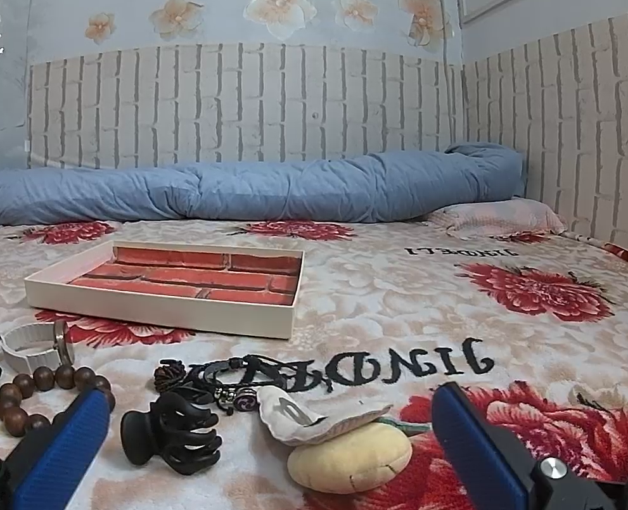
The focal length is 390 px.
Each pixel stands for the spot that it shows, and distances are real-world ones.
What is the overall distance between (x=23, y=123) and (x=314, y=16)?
126.8cm

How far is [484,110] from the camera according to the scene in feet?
4.540

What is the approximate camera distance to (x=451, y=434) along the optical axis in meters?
0.097

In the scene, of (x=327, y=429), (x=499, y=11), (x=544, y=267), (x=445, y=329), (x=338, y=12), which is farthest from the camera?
(x=338, y=12)

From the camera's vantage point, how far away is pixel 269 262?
0.606 m

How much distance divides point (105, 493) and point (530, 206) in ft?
3.967

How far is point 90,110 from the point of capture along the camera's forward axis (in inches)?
50.58

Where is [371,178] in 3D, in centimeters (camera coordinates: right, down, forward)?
(16.5, -21.6, 109.7)

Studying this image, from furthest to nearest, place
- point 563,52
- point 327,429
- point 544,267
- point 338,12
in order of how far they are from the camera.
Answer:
point 338,12 → point 563,52 → point 544,267 → point 327,429

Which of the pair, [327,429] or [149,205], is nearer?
[327,429]

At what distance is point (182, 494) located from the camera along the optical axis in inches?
6.36

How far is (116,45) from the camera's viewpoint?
1.241 m

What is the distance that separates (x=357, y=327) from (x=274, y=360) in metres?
0.114

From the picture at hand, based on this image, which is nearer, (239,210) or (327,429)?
(327,429)

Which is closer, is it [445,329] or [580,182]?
[445,329]

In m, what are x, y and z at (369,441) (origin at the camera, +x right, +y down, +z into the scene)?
(0.027, 0.084, 0.163)

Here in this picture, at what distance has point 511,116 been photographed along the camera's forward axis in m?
1.214

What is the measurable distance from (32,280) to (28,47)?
146.7cm

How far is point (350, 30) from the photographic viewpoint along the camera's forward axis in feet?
4.549

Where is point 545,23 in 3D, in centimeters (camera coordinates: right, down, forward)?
(77.2, -74.5, 93.7)

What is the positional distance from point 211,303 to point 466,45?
1.629 metres

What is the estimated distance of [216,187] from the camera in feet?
3.412

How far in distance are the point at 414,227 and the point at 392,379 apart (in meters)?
0.813
